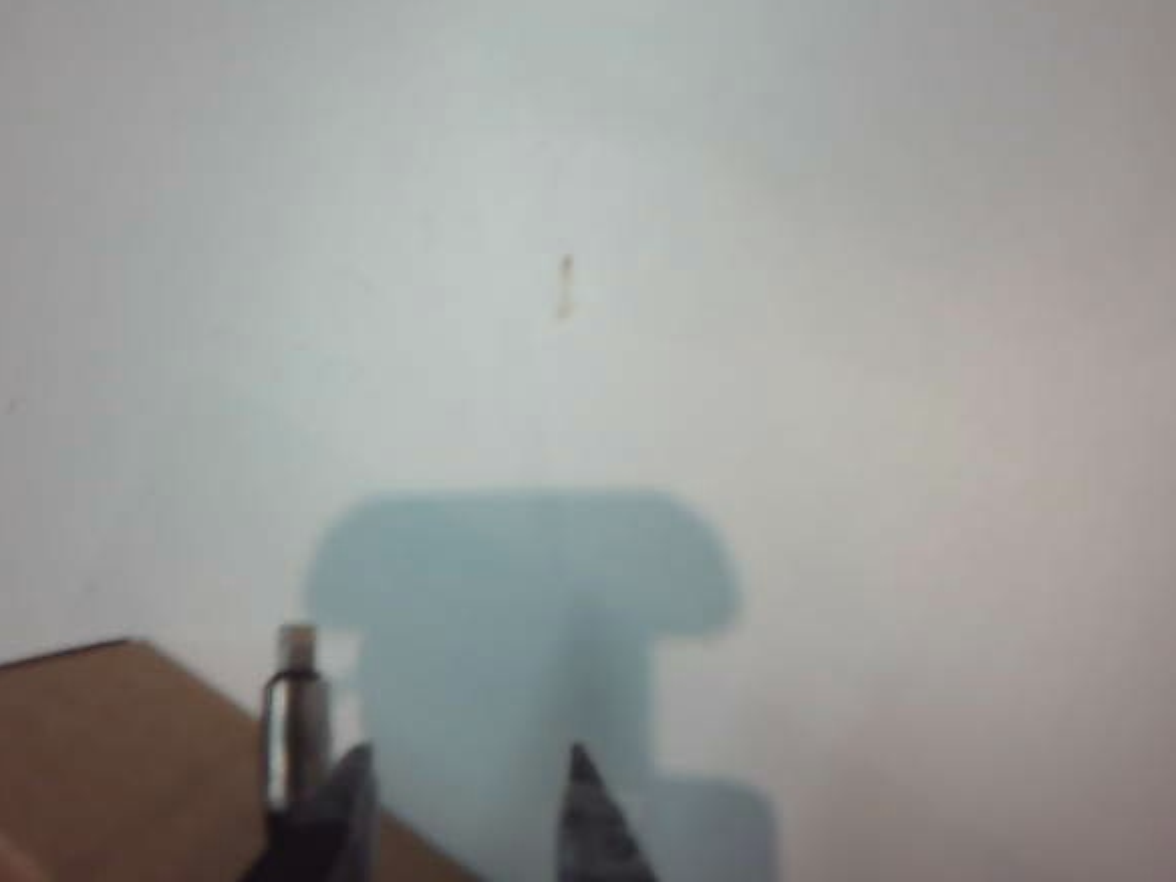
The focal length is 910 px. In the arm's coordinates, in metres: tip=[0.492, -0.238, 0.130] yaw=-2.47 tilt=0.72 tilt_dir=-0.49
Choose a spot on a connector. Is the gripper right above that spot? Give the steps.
Connector: pixel (297, 723)
Where the gripper would land: (657, 663)
Error right in the image ≈ -0.035 m
Error up in the image ≈ -0.003 m
Image right, in the arm's axes = (cos(yaw), sin(yaw)) = (cos(-2.47), sin(-2.47)) = (-0.783, -0.622)
Image up, in the arm's axes = (-sin(yaw), cos(yaw)) = (0.622, -0.783)
Move = error right * image right + error up * image up = -0.035 * (-0.783, -0.622) + (-0.003) * (0.622, -0.783) = (0.026, 0.024) m
Goal = tip + move = (0.492, -0.238) + (0.026, 0.024) = (0.518, -0.214) m
Distance to move = sqrt(0.026^2 + 0.024^2) = 0.035 m
Lined up (within 0.02 m)? 0.035 >= 0.02, so no
